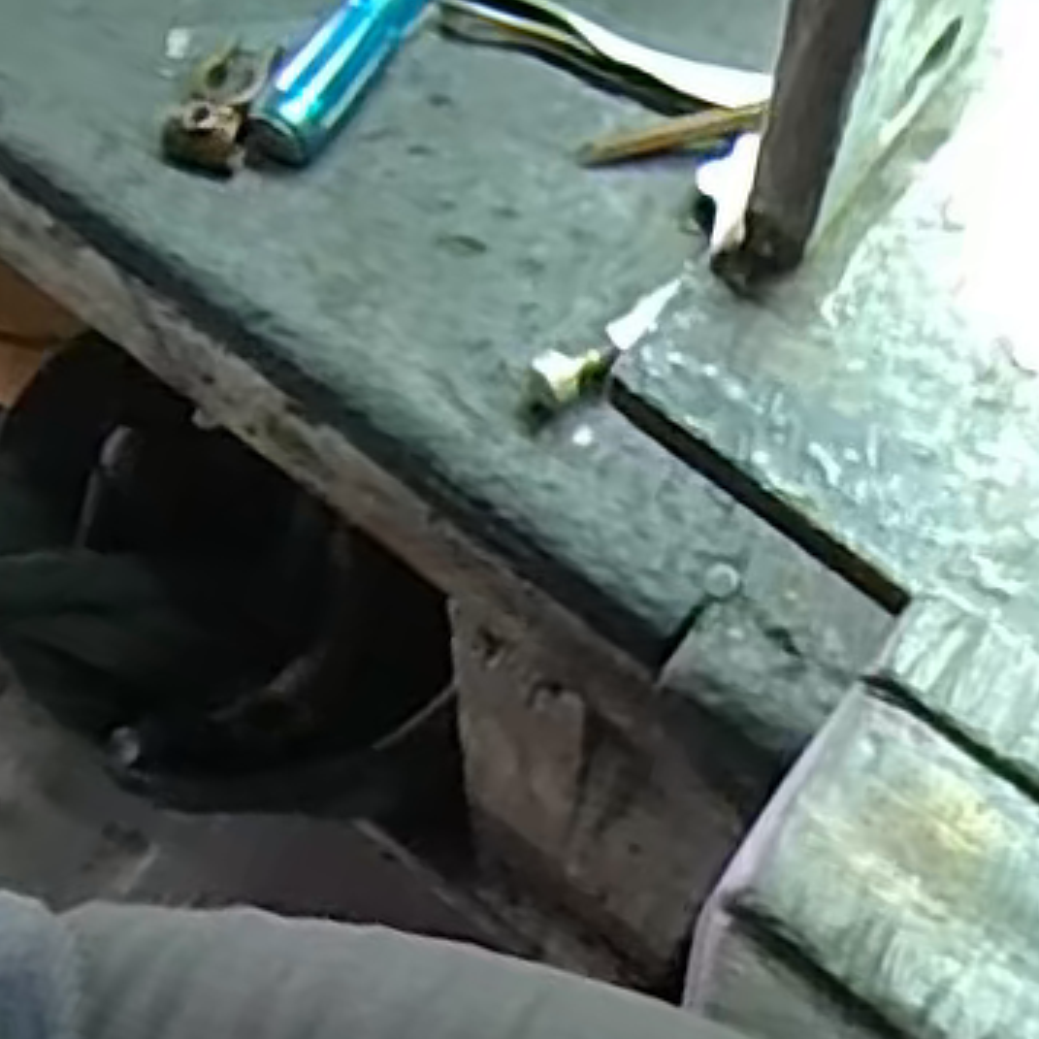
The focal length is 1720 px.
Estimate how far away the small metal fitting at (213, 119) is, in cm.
57.8
